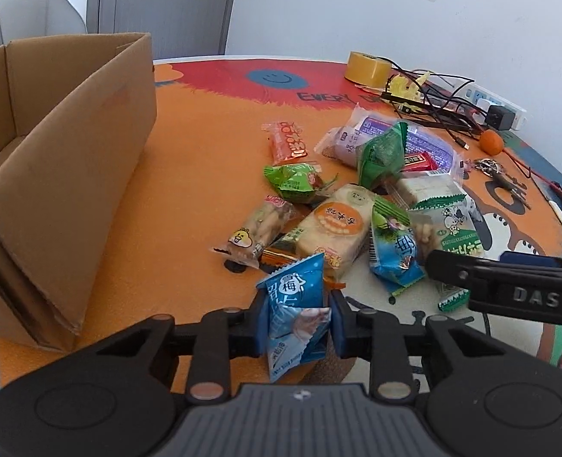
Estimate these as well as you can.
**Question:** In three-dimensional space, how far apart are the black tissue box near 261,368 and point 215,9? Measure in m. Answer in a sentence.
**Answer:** I can't spot any black tissue box.

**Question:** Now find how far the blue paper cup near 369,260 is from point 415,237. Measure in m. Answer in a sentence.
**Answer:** I can't spot any blue paper cup.

